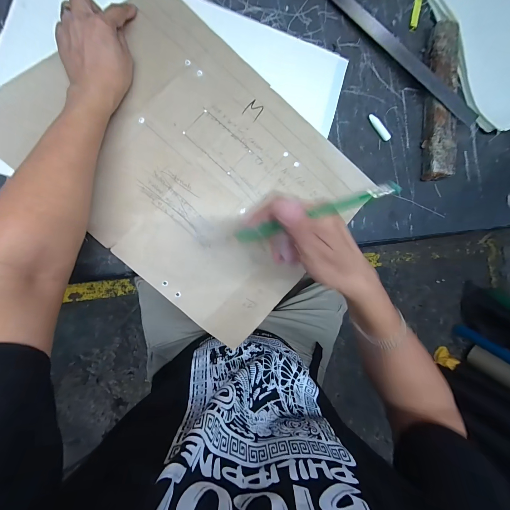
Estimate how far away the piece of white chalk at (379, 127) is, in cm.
40.4
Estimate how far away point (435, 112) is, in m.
0.39
